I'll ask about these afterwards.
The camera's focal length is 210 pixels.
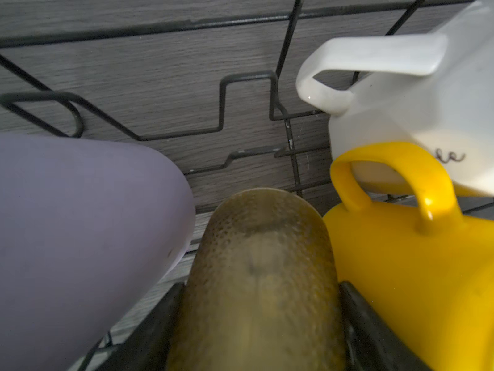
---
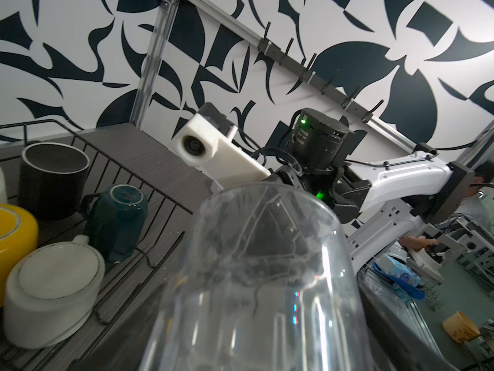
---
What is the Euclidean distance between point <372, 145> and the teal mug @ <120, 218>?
706 millimeters
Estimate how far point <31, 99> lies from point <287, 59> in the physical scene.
649 millimeters
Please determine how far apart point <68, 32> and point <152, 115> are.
346 millimeters
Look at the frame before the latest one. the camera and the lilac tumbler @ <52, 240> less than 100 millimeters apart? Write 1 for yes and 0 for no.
1
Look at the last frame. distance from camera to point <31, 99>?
501 millimeters
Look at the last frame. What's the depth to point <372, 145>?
650 millimeters
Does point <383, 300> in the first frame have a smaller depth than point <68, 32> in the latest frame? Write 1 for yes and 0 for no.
1
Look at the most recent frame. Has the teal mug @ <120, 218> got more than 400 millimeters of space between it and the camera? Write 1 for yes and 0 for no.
0
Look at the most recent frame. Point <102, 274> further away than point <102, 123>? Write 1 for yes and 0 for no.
0
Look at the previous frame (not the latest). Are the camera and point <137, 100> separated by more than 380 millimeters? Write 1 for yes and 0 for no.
0
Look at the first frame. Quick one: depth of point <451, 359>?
63 millimeters
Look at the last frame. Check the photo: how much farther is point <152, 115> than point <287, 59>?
221 millimeters
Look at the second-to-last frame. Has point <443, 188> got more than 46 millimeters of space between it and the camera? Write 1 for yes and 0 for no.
1
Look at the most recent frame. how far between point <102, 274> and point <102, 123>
599 millimeters
